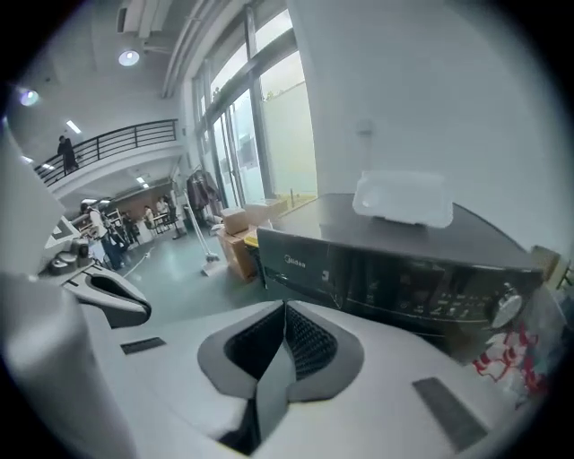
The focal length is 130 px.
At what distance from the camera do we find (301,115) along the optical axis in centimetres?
115.5

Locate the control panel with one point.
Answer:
(421, 286)

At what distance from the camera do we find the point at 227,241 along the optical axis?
1.228 m

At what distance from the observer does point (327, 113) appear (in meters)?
0.767

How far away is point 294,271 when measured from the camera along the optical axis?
10.80 inches

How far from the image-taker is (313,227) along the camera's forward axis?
26.9 centimetres

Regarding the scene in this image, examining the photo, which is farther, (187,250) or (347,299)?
(187,250)

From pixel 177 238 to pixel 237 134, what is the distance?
106.33 inches

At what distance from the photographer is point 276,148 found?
154.8cm

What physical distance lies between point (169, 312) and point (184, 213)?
11.731 feet

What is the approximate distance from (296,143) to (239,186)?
1365 millimetres

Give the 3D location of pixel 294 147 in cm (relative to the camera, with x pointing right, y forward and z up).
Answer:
(10.1, 136.8, 93.1)

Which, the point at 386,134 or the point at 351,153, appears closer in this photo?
the point at 386,134

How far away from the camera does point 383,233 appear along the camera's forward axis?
0.200m

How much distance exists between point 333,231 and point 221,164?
303.1 cm

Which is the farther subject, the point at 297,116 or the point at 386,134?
the point at 297,116

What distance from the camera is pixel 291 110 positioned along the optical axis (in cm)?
121.1

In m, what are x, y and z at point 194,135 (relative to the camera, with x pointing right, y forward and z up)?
(-2.469, 2.804, 2.579)
